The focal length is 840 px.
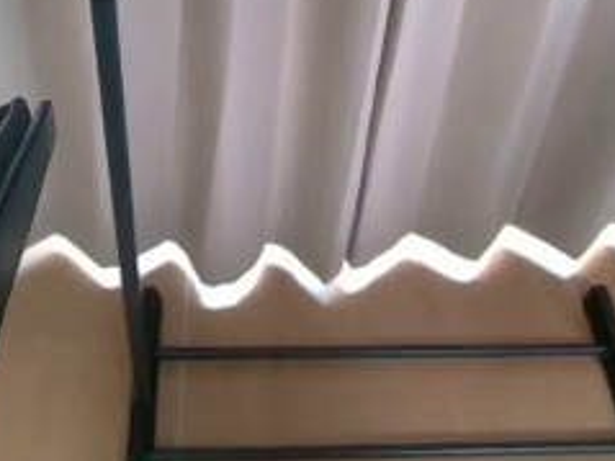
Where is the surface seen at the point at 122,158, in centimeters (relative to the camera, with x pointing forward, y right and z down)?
(86.0, -19.1, -7.5)

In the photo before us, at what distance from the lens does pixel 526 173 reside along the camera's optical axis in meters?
1.371

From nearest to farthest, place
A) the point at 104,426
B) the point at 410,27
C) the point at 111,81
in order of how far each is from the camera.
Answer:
the point at 111,81 < the point at 410,27 < the point at 104,426

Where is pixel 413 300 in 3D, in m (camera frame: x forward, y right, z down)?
(1.469, 0.179, 0.116)

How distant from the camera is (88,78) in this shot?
1133 mm

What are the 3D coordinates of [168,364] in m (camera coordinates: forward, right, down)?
(1.353, -0.222, 0.209)

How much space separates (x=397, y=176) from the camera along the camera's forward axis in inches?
51.69

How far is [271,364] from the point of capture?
136.7cm

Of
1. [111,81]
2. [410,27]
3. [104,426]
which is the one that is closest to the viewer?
[111,81]

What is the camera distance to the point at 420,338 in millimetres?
1419

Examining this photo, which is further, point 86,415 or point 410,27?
point 86,415

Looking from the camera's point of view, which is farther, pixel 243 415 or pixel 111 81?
pixel 243 415

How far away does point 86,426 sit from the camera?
4.188 ft

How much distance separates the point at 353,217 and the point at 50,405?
549 millimetres

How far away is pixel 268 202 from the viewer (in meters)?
1.352

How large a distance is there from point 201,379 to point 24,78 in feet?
1.755

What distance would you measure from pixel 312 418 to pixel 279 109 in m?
0.475

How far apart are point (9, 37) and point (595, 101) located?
32.96 inches

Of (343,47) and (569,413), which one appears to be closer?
(343,47)

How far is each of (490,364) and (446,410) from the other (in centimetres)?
11.9

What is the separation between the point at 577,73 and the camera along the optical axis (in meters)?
1.229

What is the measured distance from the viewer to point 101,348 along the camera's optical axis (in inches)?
53.60

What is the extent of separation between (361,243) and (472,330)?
0.237m
